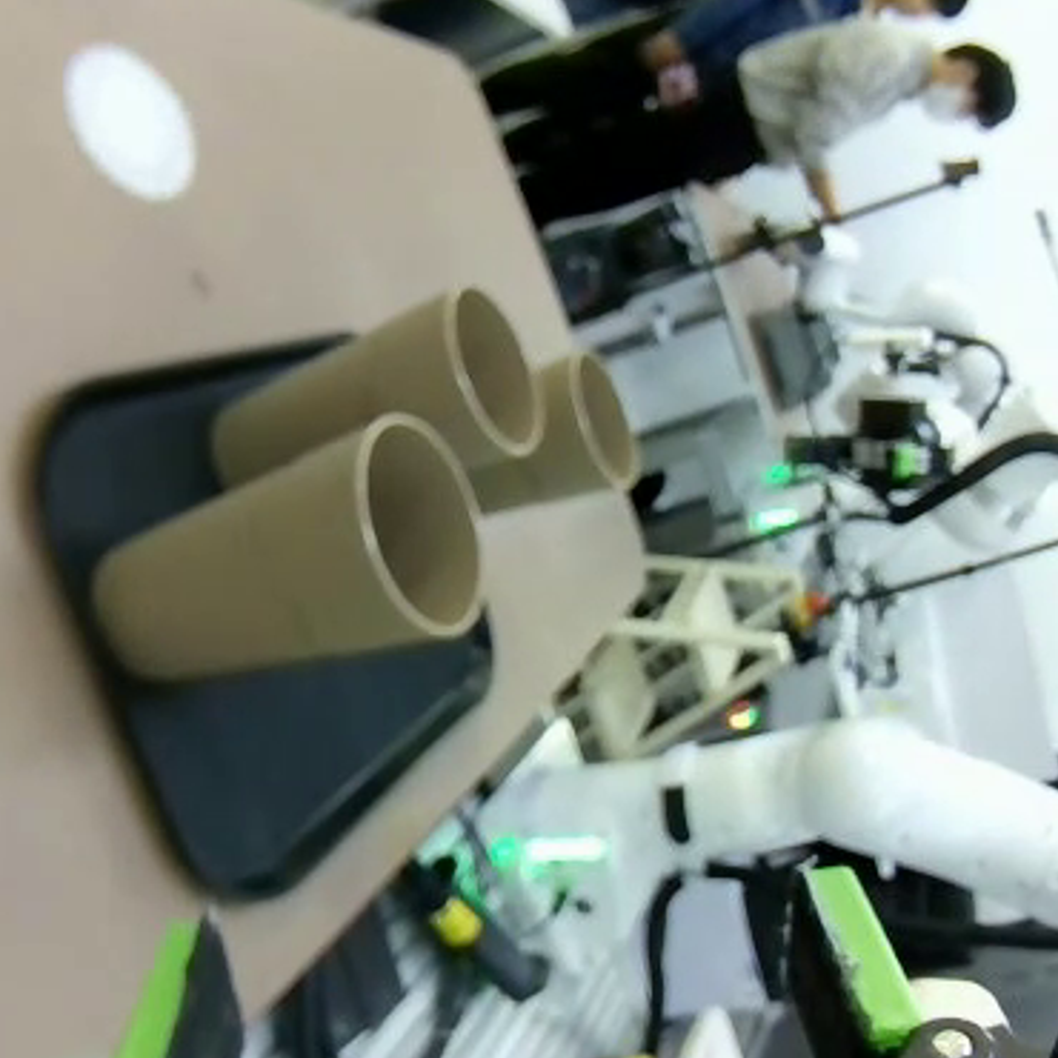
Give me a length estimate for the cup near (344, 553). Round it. About 0.17 metres, I think.
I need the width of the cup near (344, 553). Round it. Around 0.07 metres across.
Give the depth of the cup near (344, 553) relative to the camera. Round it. The camera is 0.37 metres from the cup near (344, 553).
